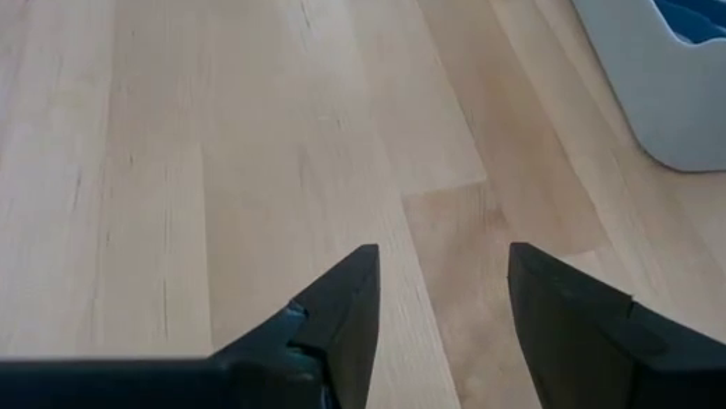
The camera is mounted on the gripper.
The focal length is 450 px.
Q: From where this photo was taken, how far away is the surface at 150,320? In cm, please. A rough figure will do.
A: Maybe 20 cm.
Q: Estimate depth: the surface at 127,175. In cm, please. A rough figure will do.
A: Its depth is about 23 cm.
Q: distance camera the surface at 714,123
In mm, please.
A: Looks like 200 mm.
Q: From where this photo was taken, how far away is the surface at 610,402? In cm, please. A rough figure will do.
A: Close to 6 cm.
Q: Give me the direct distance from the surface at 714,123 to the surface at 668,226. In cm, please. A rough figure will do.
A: That's roughly 5 cm.
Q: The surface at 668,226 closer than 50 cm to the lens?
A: yep
